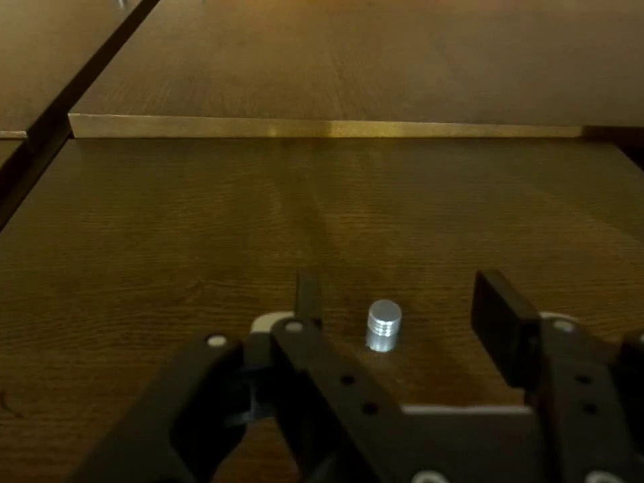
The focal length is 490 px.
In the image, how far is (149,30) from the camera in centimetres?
44.8

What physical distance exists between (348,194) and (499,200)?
0.082 meters

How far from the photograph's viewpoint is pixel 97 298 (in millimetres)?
203

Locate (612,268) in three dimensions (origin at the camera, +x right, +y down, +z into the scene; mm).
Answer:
(133, 12, 229)

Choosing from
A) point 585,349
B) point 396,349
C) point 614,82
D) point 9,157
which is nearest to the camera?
point 585,349

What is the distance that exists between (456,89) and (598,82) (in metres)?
0.119

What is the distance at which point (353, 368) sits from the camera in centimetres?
9.9

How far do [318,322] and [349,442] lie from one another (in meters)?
0.054

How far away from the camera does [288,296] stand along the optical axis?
0.208m

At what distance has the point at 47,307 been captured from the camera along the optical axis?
198 mm

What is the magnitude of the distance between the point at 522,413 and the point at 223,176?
21.7cm

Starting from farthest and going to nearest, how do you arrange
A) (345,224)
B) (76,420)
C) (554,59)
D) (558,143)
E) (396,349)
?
(554,59)
(558,143)
(345,224)
(396,349)
(76,420)

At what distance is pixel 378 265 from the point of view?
0.225m

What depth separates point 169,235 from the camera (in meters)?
0.237

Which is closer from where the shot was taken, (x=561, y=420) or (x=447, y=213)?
(x=561, y=420)

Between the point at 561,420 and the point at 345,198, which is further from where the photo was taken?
the point at 345,198

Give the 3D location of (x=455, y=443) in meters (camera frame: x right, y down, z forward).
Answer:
(0.023, 0.036, 0.087)

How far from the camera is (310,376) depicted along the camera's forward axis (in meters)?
0.096

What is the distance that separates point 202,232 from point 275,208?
41 millimetres

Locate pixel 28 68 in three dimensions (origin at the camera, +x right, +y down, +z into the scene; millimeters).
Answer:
(-235, -138, 389)

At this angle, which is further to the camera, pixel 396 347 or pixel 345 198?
pixel 345 198

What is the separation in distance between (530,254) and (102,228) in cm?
20.7

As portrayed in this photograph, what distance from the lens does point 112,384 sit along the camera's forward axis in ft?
0.564
